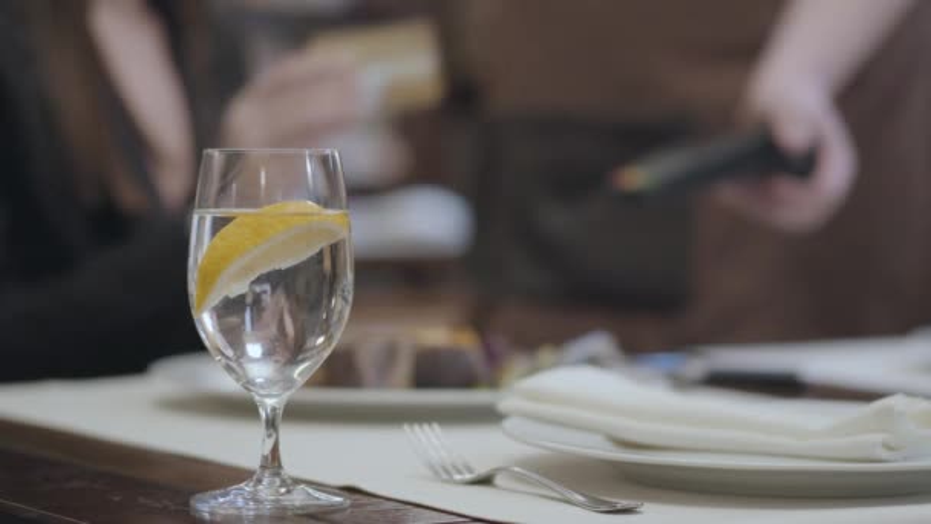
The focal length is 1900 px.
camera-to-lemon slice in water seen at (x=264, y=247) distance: 90.2 cm.
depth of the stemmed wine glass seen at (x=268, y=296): 90.4 cm.
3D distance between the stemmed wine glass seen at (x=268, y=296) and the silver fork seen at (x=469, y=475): 14.1 cm.
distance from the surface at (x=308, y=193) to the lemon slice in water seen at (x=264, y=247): 4.0 cm.
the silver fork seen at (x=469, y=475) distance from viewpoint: 95.5 cm.
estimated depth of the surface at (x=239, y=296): 90.3 cm.
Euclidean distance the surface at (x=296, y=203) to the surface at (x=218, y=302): 6.1 cm.
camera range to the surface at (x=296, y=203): 91.8 cm.
